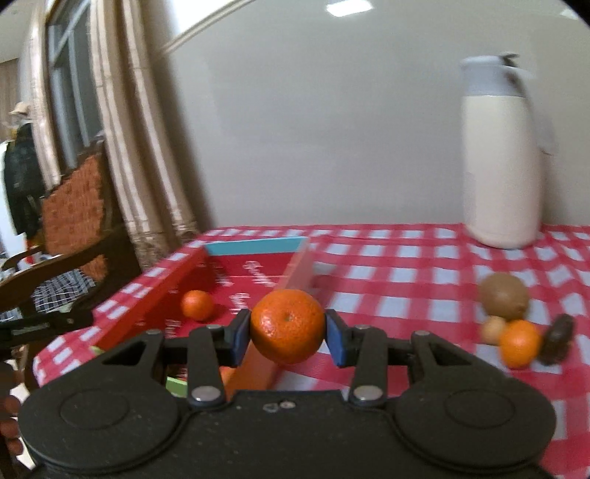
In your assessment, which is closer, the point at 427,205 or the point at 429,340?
the point at 429,340

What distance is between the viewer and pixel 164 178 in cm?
64.8

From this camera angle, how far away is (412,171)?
43.8 cm

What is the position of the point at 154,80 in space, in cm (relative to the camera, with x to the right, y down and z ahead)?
(-39.1, -49.7, 62.2)

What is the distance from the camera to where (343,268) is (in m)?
0.361

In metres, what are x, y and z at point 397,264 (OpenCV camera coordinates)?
(0.143, 0.019, 0.339)

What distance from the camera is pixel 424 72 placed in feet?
1.127

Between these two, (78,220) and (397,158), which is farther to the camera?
(78,220)

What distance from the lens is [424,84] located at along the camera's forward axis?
0.355 metres

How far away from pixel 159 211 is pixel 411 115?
634mm

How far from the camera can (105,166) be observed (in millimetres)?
699

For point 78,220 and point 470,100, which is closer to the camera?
point 470,100

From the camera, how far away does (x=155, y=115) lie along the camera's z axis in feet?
1.923

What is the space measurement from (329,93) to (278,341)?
0.472m

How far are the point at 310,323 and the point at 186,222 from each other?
652mm

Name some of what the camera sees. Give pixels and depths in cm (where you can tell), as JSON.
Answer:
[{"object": "kiwi", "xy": [504, 296], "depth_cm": 18.0}, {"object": "red box", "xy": [148, 295], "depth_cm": 28.9}, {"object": "dark fruit", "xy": [559, 343]}, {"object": "cream thermos jug", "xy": [502, 155], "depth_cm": 24.4}, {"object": "tangerine", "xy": [288, 326], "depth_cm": 11.8}, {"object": "small pale fruit", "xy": [493, 331], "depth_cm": 17.1}]

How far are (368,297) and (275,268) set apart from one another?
0.445 ft

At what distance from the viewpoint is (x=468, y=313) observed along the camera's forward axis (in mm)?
222
